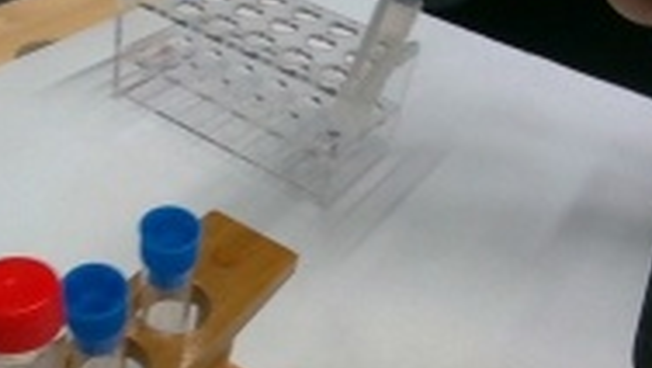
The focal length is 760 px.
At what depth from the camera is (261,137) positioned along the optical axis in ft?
1.463

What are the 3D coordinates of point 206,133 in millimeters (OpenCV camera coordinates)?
(-71, -29, 436)

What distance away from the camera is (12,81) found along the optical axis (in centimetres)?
44.6

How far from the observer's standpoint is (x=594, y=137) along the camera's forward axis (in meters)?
0.531

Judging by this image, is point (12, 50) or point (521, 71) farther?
point (521, 71)

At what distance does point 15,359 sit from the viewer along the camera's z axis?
15.2 centimetres

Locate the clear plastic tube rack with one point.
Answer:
(261, 71)

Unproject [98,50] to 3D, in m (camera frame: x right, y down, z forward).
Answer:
(-0.154, -0.091, 0.496)

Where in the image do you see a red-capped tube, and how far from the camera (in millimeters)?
(19, 359), 152 millimeters

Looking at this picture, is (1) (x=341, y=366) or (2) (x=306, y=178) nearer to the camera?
(1) (x=341, y=366)

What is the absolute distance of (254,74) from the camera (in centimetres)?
39.5

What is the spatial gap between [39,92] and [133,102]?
0.189 feet

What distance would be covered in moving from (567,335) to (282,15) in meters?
0.224

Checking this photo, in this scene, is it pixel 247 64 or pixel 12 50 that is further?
pixel 12 50

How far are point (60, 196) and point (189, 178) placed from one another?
70mm

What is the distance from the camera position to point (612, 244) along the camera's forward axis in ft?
1.435

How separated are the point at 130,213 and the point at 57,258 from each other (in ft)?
0.158

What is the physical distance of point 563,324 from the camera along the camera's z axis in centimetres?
37.8

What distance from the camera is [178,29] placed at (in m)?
0.408
